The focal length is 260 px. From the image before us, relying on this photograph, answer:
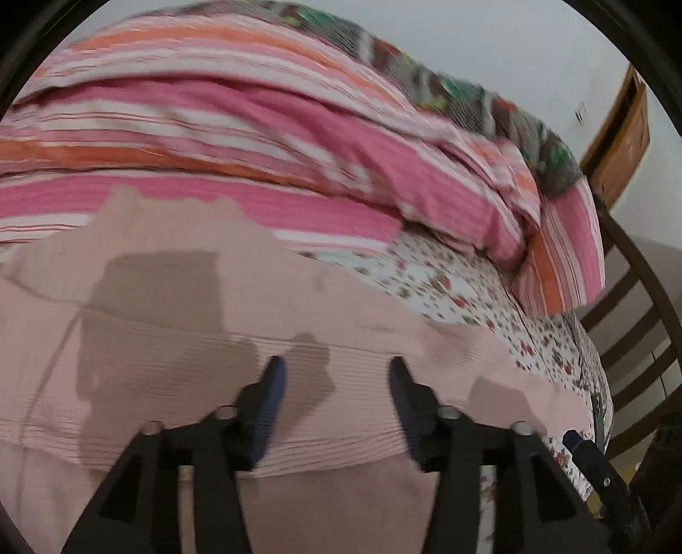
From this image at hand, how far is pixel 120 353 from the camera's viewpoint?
0.391 feet

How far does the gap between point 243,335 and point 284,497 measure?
0.342 ft

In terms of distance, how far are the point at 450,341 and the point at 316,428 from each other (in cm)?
14.8

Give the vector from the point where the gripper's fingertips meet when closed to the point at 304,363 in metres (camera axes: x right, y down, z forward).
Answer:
(-0.021, 0.010, 0.038)

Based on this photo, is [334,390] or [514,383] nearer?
[334,390]

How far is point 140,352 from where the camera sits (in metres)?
0.127

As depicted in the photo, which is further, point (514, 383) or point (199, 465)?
point (514, 383)

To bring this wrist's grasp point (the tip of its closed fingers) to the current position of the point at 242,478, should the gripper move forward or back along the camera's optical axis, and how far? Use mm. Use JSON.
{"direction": "back", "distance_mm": 24}

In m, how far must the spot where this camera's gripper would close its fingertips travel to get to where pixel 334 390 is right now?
0.042

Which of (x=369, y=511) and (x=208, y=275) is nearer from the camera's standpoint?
(x=369, y=511)

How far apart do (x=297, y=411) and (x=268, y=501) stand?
0.193 ft

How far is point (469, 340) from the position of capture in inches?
8.74

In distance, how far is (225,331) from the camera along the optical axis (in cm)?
16.1

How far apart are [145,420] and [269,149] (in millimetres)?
266

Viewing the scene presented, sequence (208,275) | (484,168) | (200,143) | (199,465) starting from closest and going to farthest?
(199,465), (208,275), (200,143), (484,168)

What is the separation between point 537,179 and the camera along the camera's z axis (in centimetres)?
38.9

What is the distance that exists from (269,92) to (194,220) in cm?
15.0

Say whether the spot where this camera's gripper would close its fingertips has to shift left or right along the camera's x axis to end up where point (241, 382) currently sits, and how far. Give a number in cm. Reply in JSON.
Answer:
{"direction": "left", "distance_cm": 5.7}

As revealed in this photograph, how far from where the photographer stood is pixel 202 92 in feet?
0.574

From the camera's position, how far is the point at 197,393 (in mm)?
128

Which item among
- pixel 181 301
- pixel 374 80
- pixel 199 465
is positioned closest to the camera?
pixel 199 465

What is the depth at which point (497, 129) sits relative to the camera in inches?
13.83

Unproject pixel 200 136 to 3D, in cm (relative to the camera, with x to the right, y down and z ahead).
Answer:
(-14.0, -16.5, 20.7)

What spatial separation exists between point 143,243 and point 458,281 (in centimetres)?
38.3

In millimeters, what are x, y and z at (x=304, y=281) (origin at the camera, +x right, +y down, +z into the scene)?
(-27, -13, 221)

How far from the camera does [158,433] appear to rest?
0.064 m

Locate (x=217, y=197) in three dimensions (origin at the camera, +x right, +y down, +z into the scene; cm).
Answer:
(-12.7, -10.5, 24.4)
